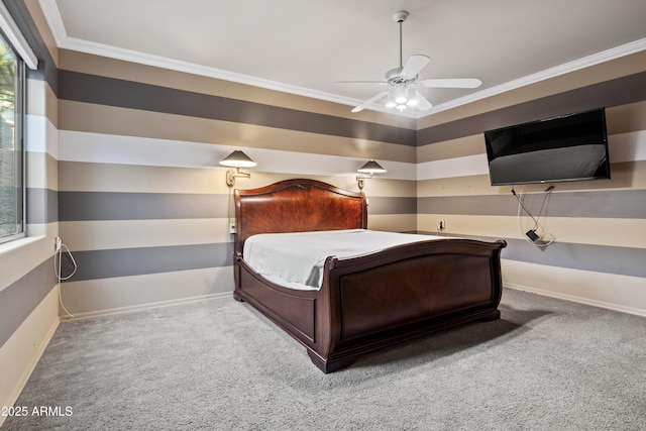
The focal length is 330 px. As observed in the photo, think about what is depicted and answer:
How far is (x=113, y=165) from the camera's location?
10.5 feet

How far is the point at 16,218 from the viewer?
2.27 m

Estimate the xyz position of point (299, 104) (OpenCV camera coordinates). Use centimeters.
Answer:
(-31, -143, 427)

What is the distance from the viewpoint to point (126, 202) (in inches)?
128

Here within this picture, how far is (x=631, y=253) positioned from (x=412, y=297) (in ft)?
8.00

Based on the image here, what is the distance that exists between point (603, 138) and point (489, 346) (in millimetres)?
2345

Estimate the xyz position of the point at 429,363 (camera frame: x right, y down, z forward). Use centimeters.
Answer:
(71, 98, 219)

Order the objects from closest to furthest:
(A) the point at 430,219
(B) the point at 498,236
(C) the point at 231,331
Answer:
1. (C) the point at 231,331
2. (B) the point at 498,236
3. (A) the point at 430,219

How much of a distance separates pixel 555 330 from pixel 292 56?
3.47 m

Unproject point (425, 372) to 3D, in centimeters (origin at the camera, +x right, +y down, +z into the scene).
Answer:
(64, 99, 207)

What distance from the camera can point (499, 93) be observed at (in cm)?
427

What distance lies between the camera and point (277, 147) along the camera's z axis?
410 centimetres

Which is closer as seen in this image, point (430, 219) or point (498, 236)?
point (498, 236)

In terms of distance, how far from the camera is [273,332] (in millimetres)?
2723

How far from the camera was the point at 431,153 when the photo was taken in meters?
5.16

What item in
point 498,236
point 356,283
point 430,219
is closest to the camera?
point 356,283

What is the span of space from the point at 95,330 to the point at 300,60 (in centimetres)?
314

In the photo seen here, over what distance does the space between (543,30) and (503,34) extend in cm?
32

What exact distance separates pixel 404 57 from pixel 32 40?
304 centimetres

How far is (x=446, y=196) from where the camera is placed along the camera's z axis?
4.95 meters

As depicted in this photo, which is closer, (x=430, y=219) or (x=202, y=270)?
(x=202, y=270)

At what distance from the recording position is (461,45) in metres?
3.15
